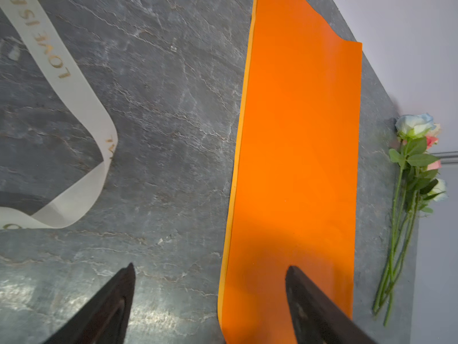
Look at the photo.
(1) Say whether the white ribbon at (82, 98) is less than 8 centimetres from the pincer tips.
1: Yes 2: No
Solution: 2
